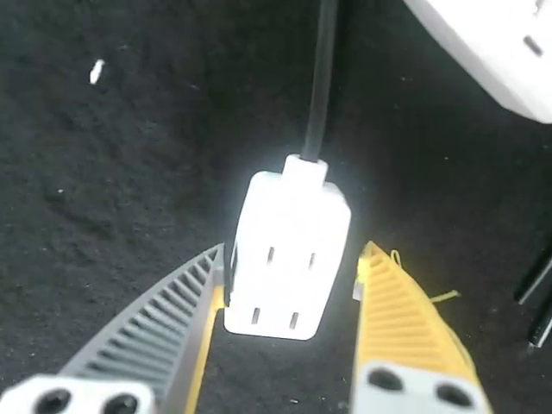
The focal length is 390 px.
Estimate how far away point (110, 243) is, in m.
0.128
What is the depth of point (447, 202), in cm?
12.4
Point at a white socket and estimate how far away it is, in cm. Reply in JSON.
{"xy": [289, 216], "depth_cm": 10.9}
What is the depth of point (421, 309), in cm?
9.7
